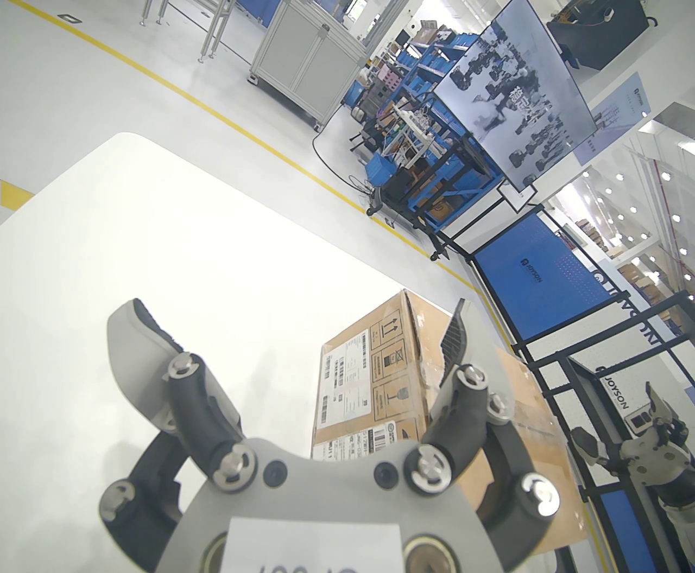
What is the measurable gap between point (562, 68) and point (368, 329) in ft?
9.294

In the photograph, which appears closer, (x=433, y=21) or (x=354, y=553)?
(x=354, y=553)

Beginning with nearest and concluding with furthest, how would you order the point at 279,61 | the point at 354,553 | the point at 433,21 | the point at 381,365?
the point at 354,553 → the point at 381,365 → the point at 279,61 → the point at 433,21

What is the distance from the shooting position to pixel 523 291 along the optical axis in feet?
10.122

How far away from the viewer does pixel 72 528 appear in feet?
0.521

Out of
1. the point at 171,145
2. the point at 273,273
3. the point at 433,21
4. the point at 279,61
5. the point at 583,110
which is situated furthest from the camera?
the point at 433,21

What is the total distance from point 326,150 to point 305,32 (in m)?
1.087

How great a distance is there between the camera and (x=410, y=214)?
2912mm

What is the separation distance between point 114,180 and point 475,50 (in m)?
2.522

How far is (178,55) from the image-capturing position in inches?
82.75

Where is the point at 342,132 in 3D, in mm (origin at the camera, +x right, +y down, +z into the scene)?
(150, -2307, 3703)

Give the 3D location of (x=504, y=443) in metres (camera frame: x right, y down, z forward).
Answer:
(0.049, 0.044, 0.071)

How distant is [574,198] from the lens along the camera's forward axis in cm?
327.9

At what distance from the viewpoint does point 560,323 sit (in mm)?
2655

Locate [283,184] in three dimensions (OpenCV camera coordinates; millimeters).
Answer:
(-366, -799, 1933)

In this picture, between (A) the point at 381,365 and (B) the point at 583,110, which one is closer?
(A) the point at 381,365

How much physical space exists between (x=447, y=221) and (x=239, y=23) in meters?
4.182

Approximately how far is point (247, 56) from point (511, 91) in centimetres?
292.9

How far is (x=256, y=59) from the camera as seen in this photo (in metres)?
2.524

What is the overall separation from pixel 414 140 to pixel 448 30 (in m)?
3.229

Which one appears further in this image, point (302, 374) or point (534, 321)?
point (534, 321)

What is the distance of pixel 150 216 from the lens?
13.13 inches

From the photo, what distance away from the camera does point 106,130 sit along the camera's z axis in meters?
1.229
